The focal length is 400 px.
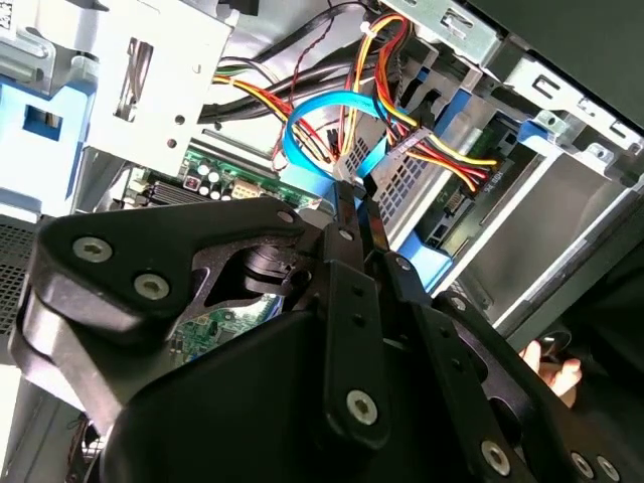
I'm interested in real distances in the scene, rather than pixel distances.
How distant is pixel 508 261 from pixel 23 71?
0.273m

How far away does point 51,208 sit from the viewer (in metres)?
0.158

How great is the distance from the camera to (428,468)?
0.224ft

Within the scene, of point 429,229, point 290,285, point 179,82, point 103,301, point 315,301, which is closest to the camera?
point 103,301

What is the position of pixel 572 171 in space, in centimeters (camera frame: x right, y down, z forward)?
(15.4, -4.2, 24.1)

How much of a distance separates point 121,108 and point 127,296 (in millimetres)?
102

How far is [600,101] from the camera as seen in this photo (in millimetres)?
162

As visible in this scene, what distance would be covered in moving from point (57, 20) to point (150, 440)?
12.8 centimetres

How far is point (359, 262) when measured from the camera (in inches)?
4.55

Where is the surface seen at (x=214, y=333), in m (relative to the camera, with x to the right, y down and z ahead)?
(-0.110, 0.098, 0.414)

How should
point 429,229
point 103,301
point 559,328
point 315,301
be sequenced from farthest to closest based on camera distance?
1. point 559,328
2. point 429,229
3. point 315,301
4. point 103,301

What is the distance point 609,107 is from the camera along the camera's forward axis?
0.164m

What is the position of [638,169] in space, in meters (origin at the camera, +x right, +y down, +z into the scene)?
(0.148, -0.033, 0.183)

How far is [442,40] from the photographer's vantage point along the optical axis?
13.9 centimetres

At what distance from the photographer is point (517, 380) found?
9.7cm

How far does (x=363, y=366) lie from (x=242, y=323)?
1.169ft

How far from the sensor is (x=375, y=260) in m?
0.132

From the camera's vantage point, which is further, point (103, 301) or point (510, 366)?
point (510, 366)

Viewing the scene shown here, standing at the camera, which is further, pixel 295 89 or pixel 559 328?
pixel 559 328

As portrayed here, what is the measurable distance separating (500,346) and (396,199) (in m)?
0.132

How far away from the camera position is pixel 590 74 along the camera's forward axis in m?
0.150

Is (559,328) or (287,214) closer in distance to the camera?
(287,214)

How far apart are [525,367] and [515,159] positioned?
0.389 ft
